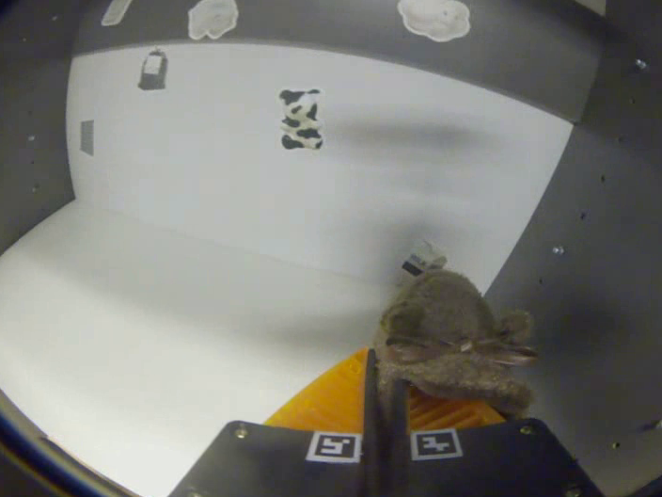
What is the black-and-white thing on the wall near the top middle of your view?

A panda sticker

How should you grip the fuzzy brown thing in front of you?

Gently around its body, without pulling the ribbon

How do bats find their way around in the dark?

Many bats make high-pitched calls and listen for the echoes.

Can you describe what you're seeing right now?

My gripper, with orange fingers, is at a brown plush toy inside a white-and-grey enclosure that has a few stickers on its walls.

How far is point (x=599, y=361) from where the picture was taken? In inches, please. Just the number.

4.0

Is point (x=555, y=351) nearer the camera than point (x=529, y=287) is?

Yes

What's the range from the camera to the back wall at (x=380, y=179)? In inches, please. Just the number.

8.5

